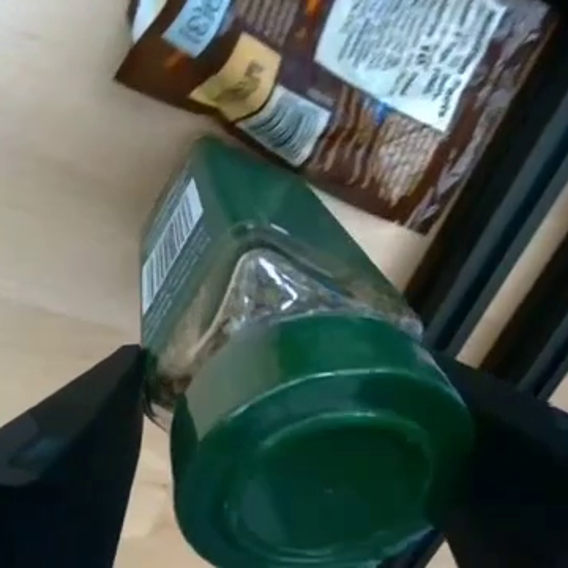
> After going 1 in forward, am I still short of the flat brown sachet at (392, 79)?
yep
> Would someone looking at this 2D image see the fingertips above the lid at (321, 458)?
Yep.
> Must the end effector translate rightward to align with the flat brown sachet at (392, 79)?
yep
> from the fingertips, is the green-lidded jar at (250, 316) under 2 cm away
nope
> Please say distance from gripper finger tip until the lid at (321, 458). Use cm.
About 4.2 cm from the lid at (321, 458).
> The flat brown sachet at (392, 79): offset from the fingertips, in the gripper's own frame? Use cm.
The gripper should go 4.2 cm to the right, 6.0 cm up and 7.0 cm forward.
